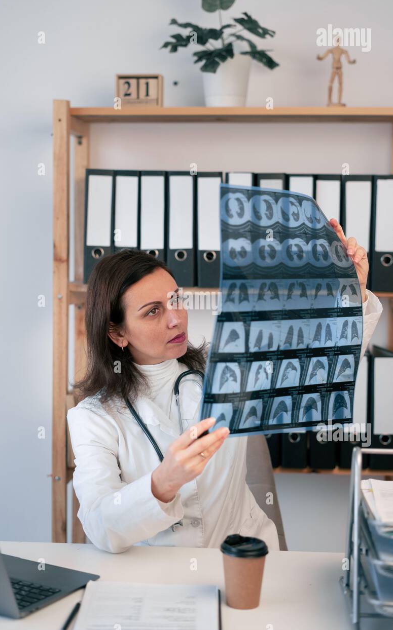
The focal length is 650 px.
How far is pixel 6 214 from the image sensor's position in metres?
2.38

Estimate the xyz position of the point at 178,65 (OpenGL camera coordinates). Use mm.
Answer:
(-65, 887, -2319)

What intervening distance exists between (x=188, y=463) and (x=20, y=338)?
151cm

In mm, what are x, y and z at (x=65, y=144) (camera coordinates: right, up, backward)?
(-418, 543, -2076)

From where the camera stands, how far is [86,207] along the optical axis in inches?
82.2

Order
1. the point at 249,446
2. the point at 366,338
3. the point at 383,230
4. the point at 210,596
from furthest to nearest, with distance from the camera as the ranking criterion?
the point at 383,230, the point at 249,446, the point at 366,338, the point at 210,596

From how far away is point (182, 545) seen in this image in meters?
1.35

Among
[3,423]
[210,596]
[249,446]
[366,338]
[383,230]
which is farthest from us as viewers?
[3,423]

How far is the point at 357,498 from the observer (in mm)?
922

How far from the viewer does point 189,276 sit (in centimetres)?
207

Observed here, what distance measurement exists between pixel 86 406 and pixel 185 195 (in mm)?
874

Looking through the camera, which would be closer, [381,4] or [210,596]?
[210,596]

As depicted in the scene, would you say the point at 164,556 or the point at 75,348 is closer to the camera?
the point at 164,556

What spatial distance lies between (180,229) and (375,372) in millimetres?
776

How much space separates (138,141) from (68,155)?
1.19 feet

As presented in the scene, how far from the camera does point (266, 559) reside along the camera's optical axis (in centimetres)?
112

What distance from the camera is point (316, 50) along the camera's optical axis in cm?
229

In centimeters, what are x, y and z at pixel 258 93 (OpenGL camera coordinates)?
(22, 79, -231)

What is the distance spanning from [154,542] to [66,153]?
4.19ft

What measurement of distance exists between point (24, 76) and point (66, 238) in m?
0.71

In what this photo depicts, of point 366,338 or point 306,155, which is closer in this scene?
point 366,338

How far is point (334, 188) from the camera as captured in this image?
2.05 m

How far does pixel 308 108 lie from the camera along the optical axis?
2062mm
